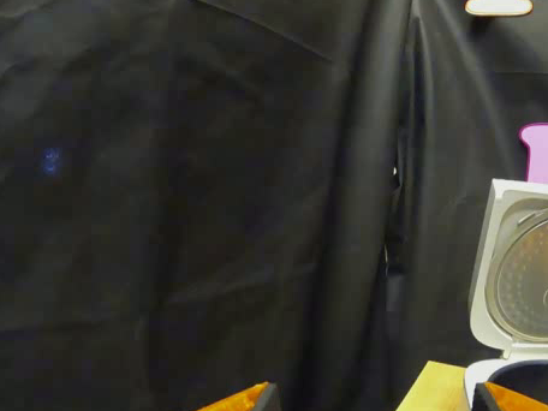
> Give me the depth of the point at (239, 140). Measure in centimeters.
48.4 centimeters
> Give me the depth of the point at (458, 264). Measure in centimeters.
77.8 centimeters
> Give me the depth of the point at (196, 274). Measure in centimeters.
45.3 centimeters
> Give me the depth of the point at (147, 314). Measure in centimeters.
40.2 centimeters
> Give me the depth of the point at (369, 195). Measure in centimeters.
76.0 centimeters
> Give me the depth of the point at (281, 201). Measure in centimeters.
56.5 centimeters
